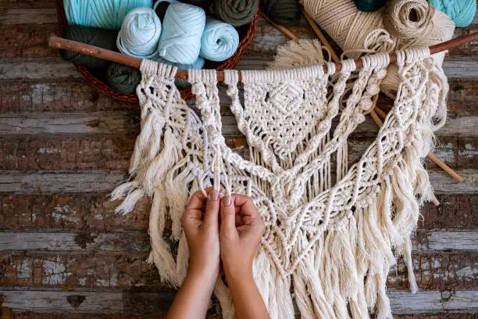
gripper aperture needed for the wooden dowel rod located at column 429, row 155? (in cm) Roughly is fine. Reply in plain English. Approximately 1 cm.
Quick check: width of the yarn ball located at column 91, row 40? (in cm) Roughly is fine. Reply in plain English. I'd estimate 8 cm.
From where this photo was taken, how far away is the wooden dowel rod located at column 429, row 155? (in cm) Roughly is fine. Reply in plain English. I'd say 123 cm.
